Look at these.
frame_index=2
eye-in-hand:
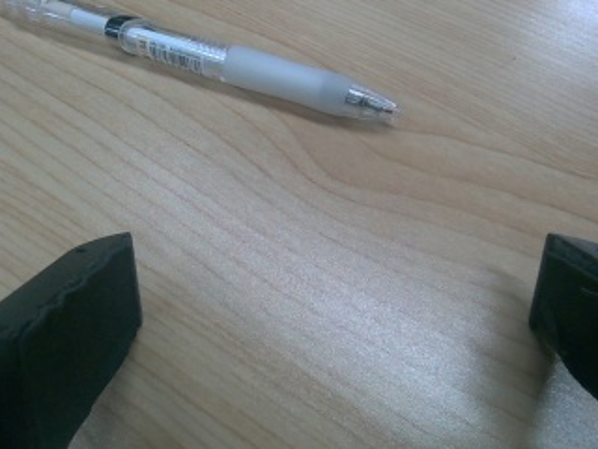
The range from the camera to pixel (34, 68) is 5.3 inches.
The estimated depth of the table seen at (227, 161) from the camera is 4.6 inches.
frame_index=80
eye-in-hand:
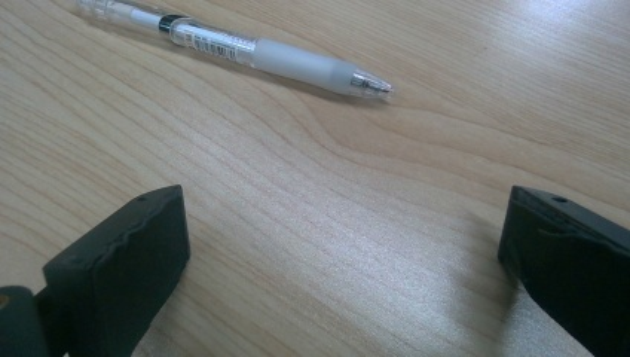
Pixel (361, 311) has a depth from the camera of 3.5 inches.
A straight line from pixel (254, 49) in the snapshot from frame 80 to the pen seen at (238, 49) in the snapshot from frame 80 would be 0.3 inches long.
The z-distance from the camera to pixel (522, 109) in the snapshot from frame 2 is 5.0 inches.
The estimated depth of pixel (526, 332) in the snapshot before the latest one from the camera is 3.8 inches.
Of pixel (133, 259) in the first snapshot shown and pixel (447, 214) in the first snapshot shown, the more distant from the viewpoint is pixel (447, 214) in the first snapshot shown.
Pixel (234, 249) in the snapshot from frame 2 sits 4.2 inches from the camera.
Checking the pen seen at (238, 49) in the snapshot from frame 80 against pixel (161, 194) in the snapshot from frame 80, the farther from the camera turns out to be the pen seen at (238, 49) in the snapshot from frame 80.
